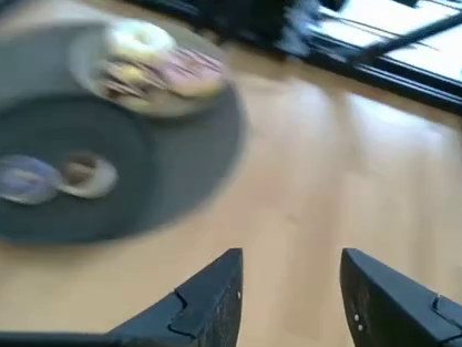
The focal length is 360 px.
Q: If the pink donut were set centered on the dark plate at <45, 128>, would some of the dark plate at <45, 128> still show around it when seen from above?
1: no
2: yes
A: 2
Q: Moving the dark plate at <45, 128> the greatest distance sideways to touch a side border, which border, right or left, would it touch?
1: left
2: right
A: 2
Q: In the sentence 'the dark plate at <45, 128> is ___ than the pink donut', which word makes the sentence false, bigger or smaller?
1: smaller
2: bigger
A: 1
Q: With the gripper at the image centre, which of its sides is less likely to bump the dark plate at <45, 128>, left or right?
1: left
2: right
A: 2
